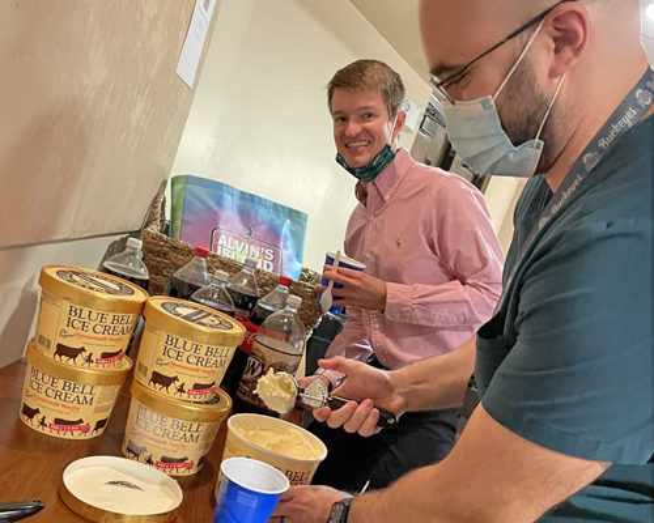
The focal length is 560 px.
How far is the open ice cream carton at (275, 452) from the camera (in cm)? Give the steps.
Opposite edges: (226, 424), (325, 458)
Actual size ≈ 18.1 cm
Apparent size = √((325 - 226)² + (458 - 424)²) = 105 px
Depth = focal length × actual size / apparent size = 560 × 18.1 / 105 = 96.5 cm
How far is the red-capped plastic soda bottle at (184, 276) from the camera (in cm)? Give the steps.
Opposite edges: (207, 249), (168, 296)
Actual size ≈ 16.1 cm
Apparent size = √((207 - 168)² + (296 - 249)²) = 61 px
Depth = focal length × actual size / apparent size = 560 × 16.1 / 61 = 147.8 cm
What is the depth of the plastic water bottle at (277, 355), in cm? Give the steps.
Opposite edges: (296, 295), (256, 413)
Actual size ≈ 27.9 cm
Apparent size = √((296 - 256)² + (413 - 295)²) = 125 px
Depth = focal length × actual size / apparent size = 560 × 27.9 / 125 = 125.0 cm
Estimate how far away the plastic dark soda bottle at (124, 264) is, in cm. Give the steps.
Opposite edges: (100, 264), (149, 285)
Actual size ≈ 14.0 cm
Apparent size = √((149 - 100)² + (285 - 264)²) = 53 px
Depth = focal length × actual size / apparent size = 560 × 14.0 / 53 = 147.9 cm
